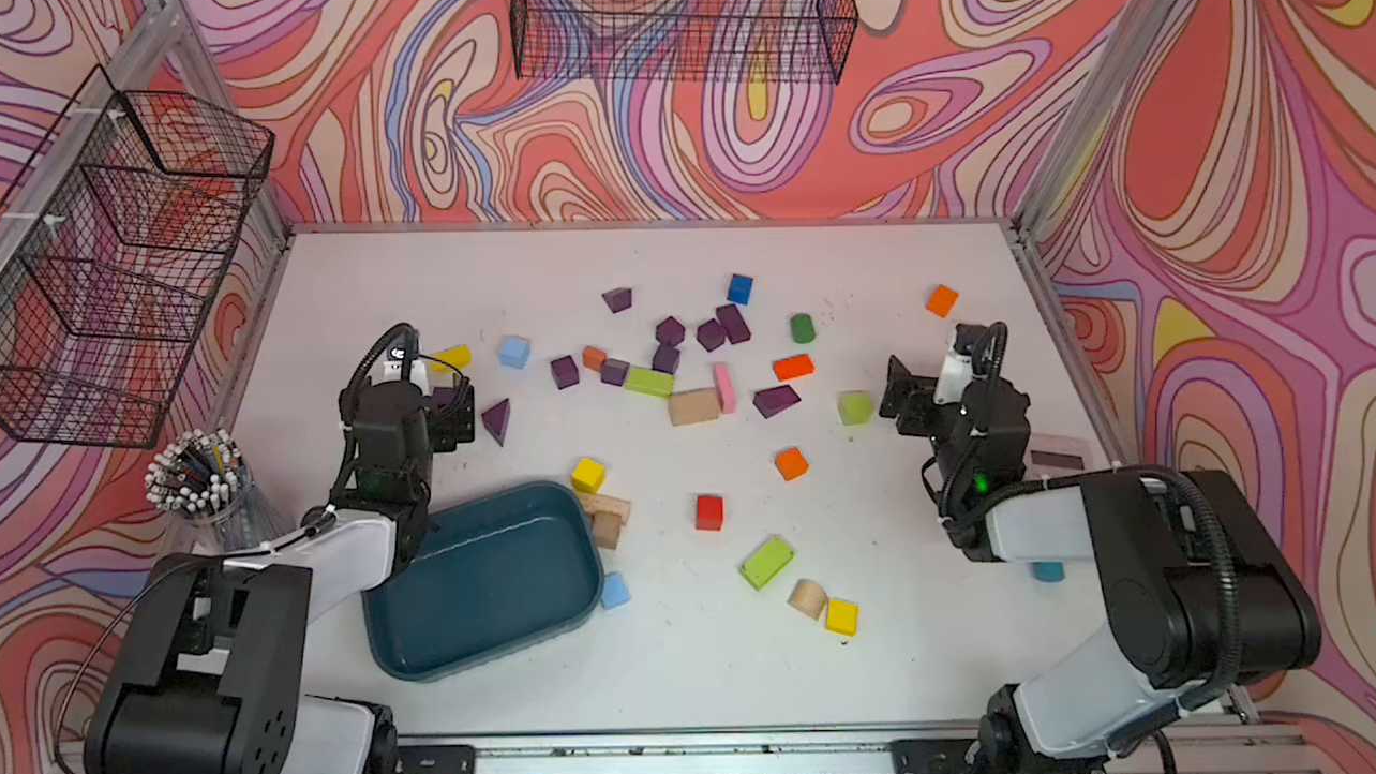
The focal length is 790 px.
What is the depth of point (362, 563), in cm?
61.6
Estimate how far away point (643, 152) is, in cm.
117.3
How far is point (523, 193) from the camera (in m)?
1.22
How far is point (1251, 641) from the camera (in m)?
0.46
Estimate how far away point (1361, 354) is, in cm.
70.2
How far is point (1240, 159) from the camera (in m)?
0.84
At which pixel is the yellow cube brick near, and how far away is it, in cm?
(842, 618), 85.0 cm
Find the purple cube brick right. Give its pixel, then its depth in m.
(735, 326), 1.096 m
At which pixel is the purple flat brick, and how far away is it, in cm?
(769, 401), 101.8 cm
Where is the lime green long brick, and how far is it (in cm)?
(659, 384), 104.4 cm
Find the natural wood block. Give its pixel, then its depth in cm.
(687, 407), 101.6 cm
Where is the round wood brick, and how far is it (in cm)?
(808, 595), 86.1 cm
